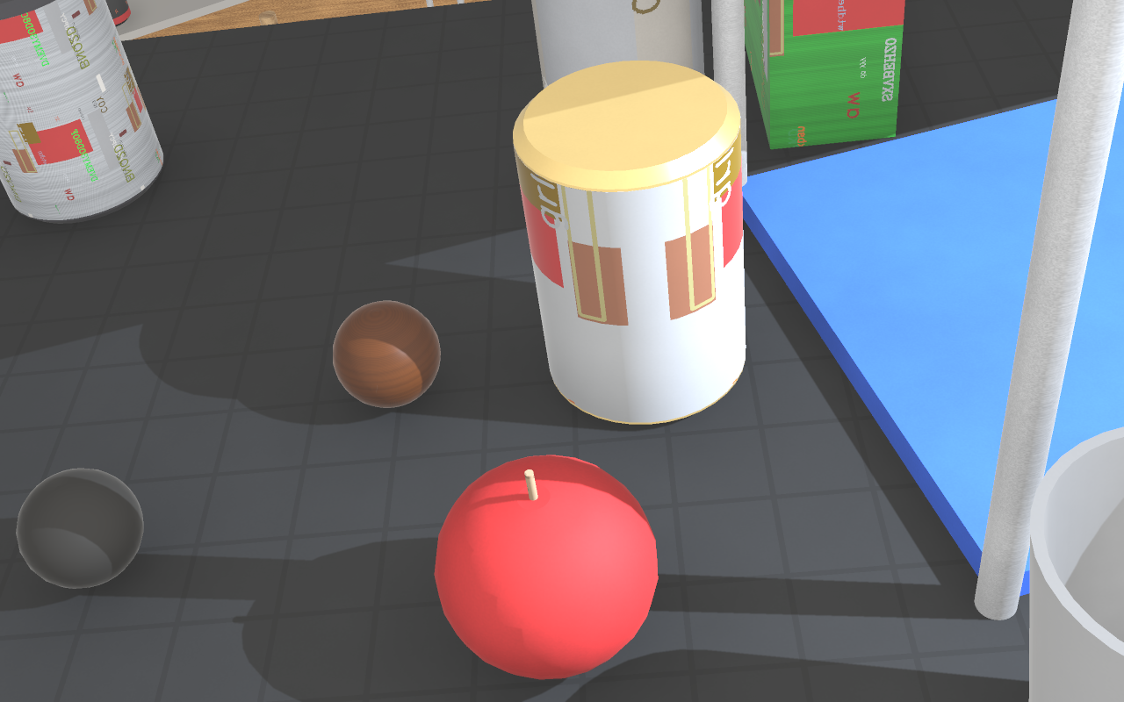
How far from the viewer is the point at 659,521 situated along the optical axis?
1.416 feet

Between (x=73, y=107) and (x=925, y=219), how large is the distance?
36.7cm

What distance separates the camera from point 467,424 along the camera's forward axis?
1.562ft

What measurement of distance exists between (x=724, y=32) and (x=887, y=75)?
0.100m

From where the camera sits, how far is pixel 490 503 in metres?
0.366

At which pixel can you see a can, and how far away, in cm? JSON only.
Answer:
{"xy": [637, 237], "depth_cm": 40.4}

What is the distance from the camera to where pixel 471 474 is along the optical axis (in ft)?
1.500

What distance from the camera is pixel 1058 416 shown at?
43.0 cm

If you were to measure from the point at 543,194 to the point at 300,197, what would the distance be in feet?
0.737

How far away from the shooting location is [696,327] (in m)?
0.436

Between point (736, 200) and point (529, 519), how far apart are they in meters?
0.132

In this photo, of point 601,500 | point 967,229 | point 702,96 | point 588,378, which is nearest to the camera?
point 601,500

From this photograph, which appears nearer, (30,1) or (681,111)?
(681,111)

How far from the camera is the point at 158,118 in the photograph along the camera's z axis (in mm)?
670

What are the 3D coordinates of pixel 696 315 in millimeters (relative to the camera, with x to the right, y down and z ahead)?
(45, -12, 432)

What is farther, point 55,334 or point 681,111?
point 55,334

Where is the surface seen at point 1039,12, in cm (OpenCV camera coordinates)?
(24.0, -17.0, 64.9)

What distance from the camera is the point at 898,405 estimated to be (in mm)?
442
